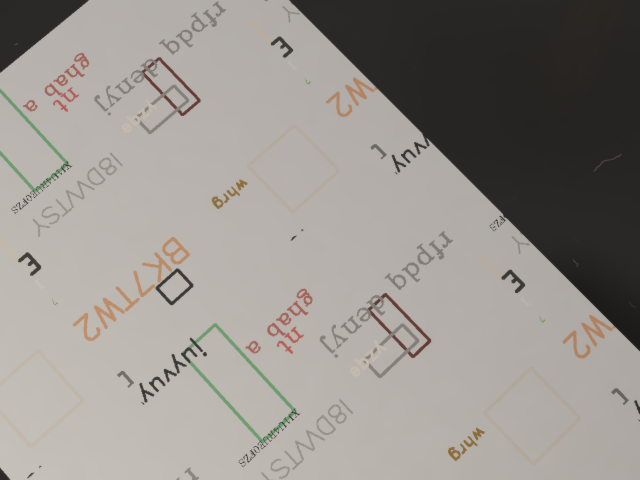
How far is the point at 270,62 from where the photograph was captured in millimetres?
441

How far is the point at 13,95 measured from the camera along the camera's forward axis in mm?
436

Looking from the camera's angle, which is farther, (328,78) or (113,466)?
(328,78)

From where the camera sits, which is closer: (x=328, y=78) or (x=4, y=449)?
(x=4, y=449)

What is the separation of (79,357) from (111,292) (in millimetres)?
28

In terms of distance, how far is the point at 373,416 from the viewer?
0.409 m

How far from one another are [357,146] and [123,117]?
0.316 feet

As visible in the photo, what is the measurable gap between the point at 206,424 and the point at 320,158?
0.115 metres

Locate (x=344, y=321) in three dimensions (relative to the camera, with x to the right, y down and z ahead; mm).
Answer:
(10, 32, 417)

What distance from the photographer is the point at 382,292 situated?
42.0 cm

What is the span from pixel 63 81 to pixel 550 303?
21.7 centimetres

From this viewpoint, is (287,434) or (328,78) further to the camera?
(328,78)

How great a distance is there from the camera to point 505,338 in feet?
1.366

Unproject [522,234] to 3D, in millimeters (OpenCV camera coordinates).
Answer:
(81, -2, 426)

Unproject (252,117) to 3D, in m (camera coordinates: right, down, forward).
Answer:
(-0.028, -0.050, 0.435)

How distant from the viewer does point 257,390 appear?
0.410 m

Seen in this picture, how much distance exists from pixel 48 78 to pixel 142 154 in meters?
0.051

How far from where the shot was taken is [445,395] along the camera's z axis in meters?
0.411

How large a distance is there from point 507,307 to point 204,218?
4.93 inches

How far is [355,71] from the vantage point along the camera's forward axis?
440 millimetres

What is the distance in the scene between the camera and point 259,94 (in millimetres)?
437
